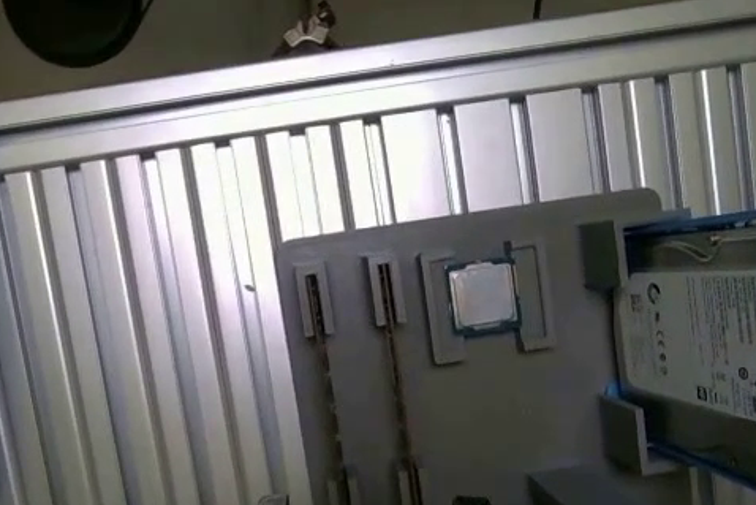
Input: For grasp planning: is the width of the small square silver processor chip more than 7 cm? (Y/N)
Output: N
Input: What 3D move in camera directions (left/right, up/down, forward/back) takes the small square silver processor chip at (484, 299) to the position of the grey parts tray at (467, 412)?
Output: Left: 0.5 cm, down: 6.0 cm and forward: 1.5 cm
